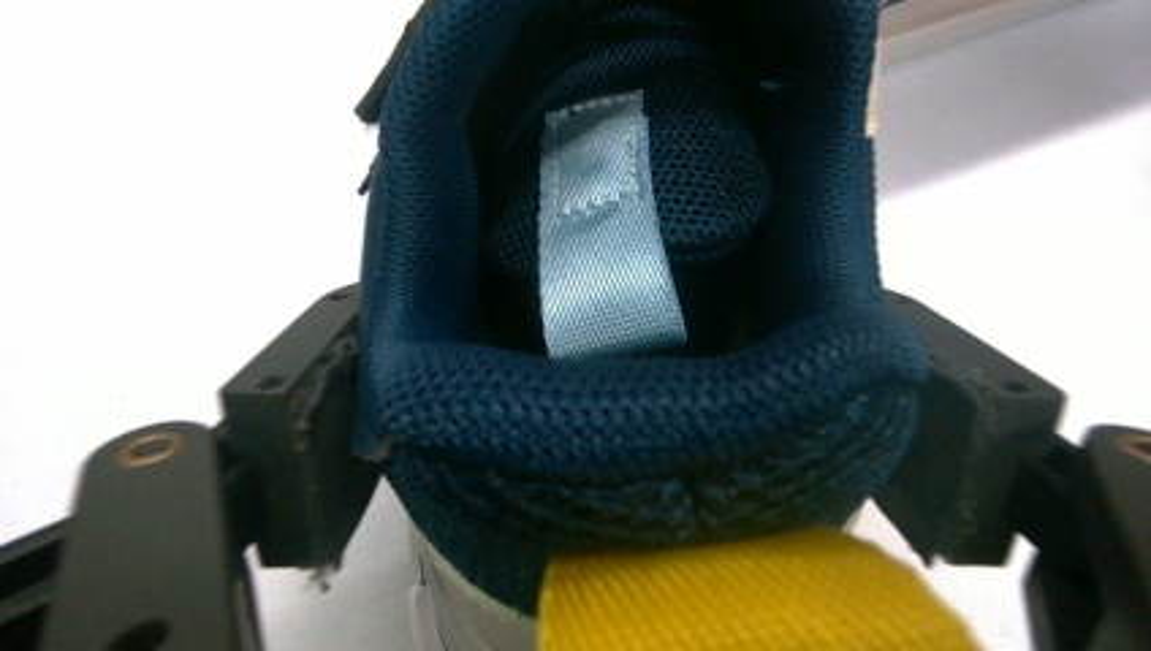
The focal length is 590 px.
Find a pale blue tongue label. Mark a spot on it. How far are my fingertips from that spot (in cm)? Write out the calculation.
Where the fingertips would meet: pixel (601, 300), depth ≈ 10.8 cm
Pale blue tongue label: pixel (606, 223), depth ≈ 7.1 cm
Ahead = object depth − fingertip depth = 7.1 − 10.8 = -3.7 cm
Right of the fingertips ≈ -0.1 cm
Down from the fingertips ≈ -0.8 cm
Distance = √(ahead² + right² + down²) = √((-3.7)² + (-0.1)² + (-0.8)²) = 3.8 cm
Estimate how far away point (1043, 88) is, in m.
0.201
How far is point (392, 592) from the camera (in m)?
0.130
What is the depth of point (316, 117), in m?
0.189
